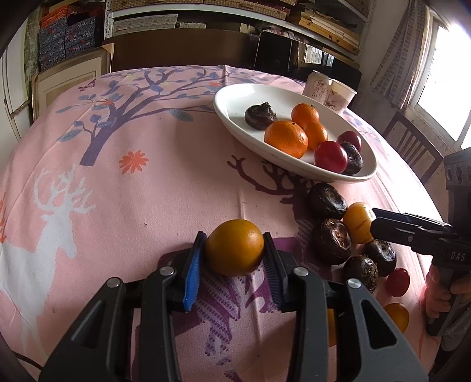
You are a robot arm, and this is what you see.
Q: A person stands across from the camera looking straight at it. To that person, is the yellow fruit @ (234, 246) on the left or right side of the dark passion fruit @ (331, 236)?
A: right
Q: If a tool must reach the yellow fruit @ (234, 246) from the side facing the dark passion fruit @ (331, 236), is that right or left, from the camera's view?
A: right
